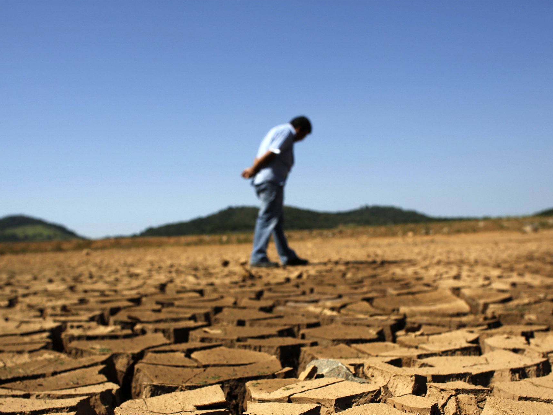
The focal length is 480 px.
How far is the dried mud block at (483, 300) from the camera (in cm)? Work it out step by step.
Endpoints: (460, 296), (511, 296)
Actual size ≈ 33.3 cm
Size in pixels = 511 − 460 = 51 px
Distance from the camera = focal length × actual size ÷ size in pixels = 480 × 33.3 ÷ 51 = 313.4 cm
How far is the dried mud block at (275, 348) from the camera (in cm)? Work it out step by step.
Endpoints: (235, 343), (299, 354)
Actual size ≈ 28.4 cm
Size in pixels = √((299 − 235)² + (354 − 343)²) = 65 px
Distance from the camera = focal length × actual size ÷ size in pixels = 480 × 28.4 ÷ 65 = 209.7 cm
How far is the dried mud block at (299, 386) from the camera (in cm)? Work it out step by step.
Endpoints: (246, 383), (343, 380)
Actual size ≈ 31.8 cm
Size in pixels = √((343 − 246)² + (383 − 380)²) = 97 px
Distance from the camera = focal length × actual size ÷ size in pixels = 480 × 31.8 ÷ 97 = 157.4 cm
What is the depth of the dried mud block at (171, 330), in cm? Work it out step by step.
Endpoints: (134, 328), (208, 324)
Actual size ≈ 38.2 cm
Size in pixels = √((208 − 134)² + (328 − 324)²) = 74 px
Distance from the camera = focal length × actual size ÷ size in pixels = 480 × 38.2 ÷ 74 = 247.8 cm
